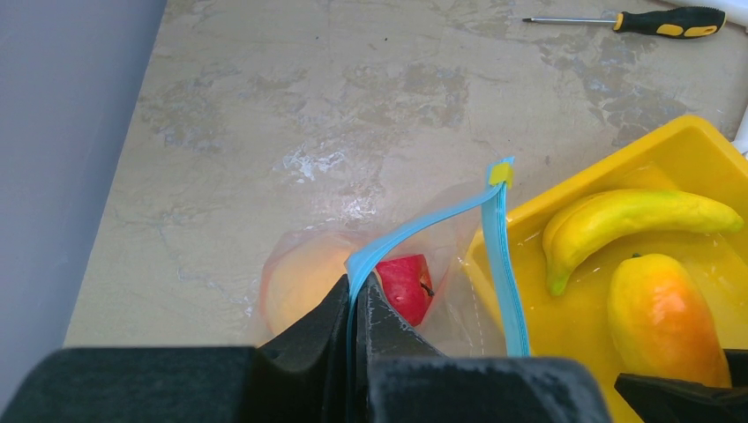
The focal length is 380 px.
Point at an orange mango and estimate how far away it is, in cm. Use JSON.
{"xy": [661, 322], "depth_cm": 23.5}
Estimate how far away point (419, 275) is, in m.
0.293
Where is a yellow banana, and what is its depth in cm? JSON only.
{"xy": [617, 213], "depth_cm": 29.2}
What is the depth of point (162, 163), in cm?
42.6
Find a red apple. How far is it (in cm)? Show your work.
Position in the image: (403, 270)
Opposite edges: (399, 257), (416, 325)
Size in pixels = sqrt((416 - 399)^2 + (325 - 257)^2) = 70 px
Real size ≈ 5.3 cm
Distance from the camera = focal length * real size / size in pixels = 380 * 5.3 / 70 = 28.8 cm
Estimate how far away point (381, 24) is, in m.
0.458
